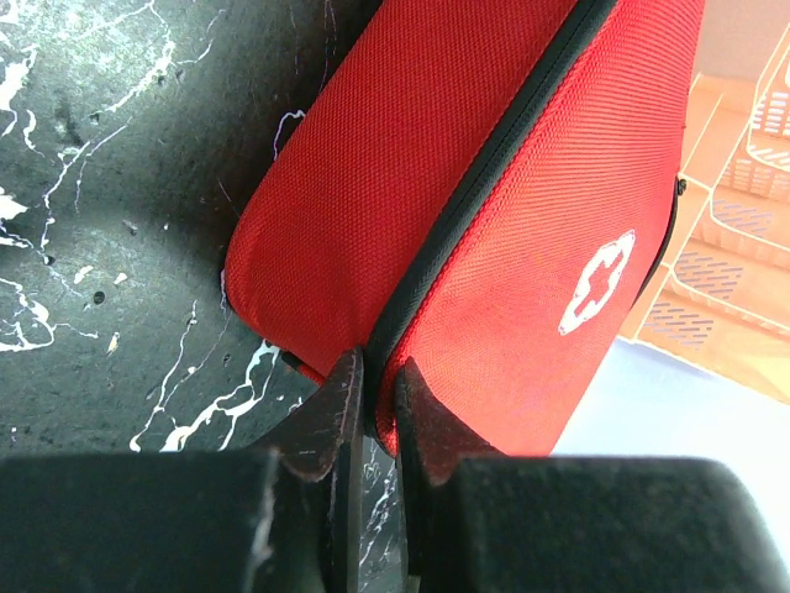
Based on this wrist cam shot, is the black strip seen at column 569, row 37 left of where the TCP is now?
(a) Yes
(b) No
b
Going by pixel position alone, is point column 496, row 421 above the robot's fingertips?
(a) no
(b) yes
a
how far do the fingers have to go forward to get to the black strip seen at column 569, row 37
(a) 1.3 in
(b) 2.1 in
b
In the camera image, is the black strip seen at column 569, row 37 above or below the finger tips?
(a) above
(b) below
a
